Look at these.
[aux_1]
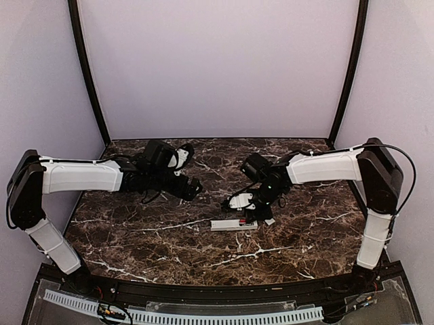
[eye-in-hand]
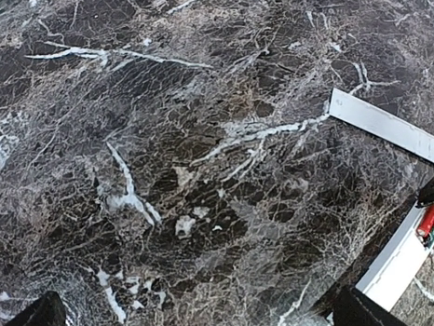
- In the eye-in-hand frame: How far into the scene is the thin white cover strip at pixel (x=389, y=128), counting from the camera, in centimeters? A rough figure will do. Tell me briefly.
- The camera is 26cm from the thin white cover strip at pixel (x=389, y=128).
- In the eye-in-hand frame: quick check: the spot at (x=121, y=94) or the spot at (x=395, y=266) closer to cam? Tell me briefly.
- The spot at (x=395, y=266) is closer.
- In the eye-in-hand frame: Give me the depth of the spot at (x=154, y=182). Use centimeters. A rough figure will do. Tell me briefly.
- About 22cm from the camera.
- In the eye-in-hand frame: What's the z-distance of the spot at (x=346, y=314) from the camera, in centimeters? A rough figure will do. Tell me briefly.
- Roughly 9cm from the viewpoint.
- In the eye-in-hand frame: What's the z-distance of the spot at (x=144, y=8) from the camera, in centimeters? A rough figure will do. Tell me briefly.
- I'd estimate 27cm.
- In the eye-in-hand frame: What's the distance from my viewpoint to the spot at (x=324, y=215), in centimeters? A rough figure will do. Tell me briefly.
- Somewhere near 23cm.
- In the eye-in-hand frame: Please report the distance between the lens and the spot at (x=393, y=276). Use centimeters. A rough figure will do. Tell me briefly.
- It's roughly 20cm from the lens.
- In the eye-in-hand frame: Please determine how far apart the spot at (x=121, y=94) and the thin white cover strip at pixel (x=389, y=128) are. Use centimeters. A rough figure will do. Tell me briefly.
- Estimated: 24cm.
